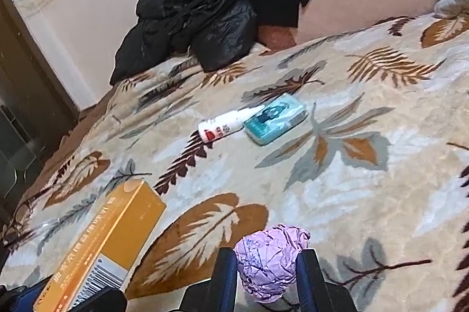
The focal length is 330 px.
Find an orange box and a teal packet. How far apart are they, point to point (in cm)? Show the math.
Orange box: at (103, 255), depth ≈ 15.2 cm
Teal packet: at (285, 112), depth ≈ 40.8 cm
Difference across the image ≈ 16.5 cm
Depth difference = 40.8 - 15.2 = 25.6 cm
Straight-line distance = sqrt(difference across the image^2 + depth difference^2) = sqrt(16.5^2 + 25.6^2) = 30.5 cm
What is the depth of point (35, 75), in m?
1.008
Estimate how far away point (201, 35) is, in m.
0.709
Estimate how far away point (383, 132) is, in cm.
33.9
